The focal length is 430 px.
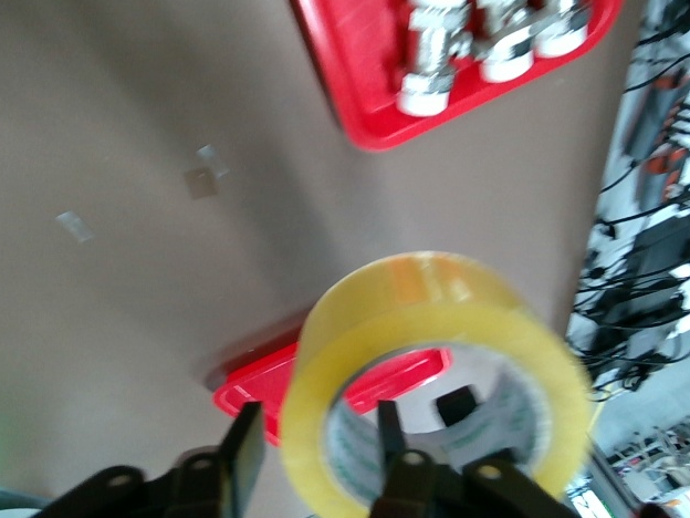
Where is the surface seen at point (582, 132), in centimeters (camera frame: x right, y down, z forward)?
(28.1, -15.0, 50.4)

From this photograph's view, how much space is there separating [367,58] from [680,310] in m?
0.86

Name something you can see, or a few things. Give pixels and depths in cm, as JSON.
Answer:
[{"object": "tape", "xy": [432, 291], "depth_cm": 15.5}]

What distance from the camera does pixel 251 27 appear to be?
0.31 meters

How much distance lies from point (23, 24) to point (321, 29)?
0.19 meters

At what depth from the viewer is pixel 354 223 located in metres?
0.48

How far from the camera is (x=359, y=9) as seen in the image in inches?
12.85

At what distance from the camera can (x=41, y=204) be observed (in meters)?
0.35

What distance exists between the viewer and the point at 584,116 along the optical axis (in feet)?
1.60

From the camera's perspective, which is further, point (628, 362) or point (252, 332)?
point (628, 362)

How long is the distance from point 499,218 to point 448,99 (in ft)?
0.75

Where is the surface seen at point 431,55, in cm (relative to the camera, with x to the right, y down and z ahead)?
(6.7, -15.6, 32.9)

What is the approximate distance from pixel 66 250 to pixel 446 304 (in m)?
0.37

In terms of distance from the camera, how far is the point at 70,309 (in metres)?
0.43

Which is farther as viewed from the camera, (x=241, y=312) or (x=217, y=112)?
(x=241, y=312)

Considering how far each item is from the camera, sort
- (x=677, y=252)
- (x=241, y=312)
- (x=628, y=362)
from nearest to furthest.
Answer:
(x=241, y=312)
(x=677, y=252)
(x=628, y=362)

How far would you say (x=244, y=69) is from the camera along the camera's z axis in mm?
332

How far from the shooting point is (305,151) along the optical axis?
1.310 feet
